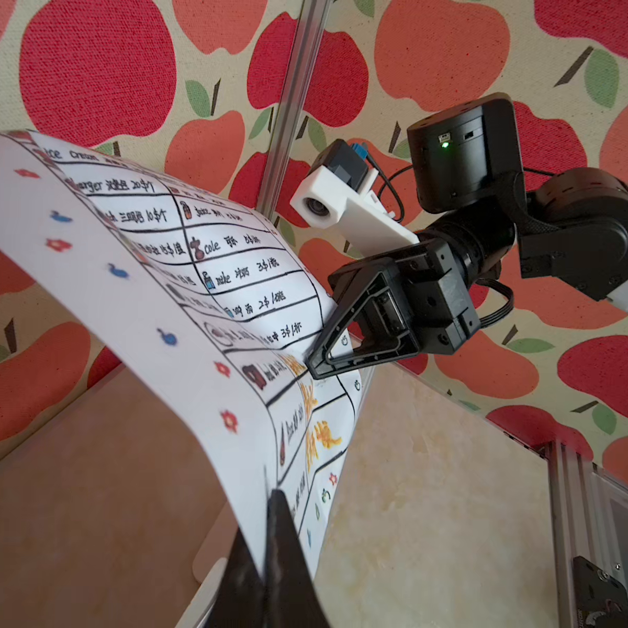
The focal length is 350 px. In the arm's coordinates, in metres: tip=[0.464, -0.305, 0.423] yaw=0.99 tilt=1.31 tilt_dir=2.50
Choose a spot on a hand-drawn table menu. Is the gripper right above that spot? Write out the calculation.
Hand-drawn table menu: at (228, 278)
Going straight down, the gripper lands at: (265, 506)
Error right in the image ~ -0.016 m
Error up in the image ~ 0.112 m
Image right, in the arm's axes = (cos(yaw), sin(yaw)) = (cos(0.99), sin(0.99)) = (0.549, 0.836)
Image up, in the arm's axes = (-sin(yaw), cos(yaw)) = (-0.836, 0.549)
Move = error right * image right + error up * image up = -0.016 * (0.549, 0.836) + 0.112 * (-0.836, 0.549) = (-0.102, 0.048) m
New position = tip + move = (0.464, -0.305) + (-0.102, 0.048) = (0.362, -0.257) m
Length of the move = sqrt((-0.102)**2 + 0.048**2) = 0.113 m
Lined up (within 0.02 m)? 0.113 >= 0.02, so no
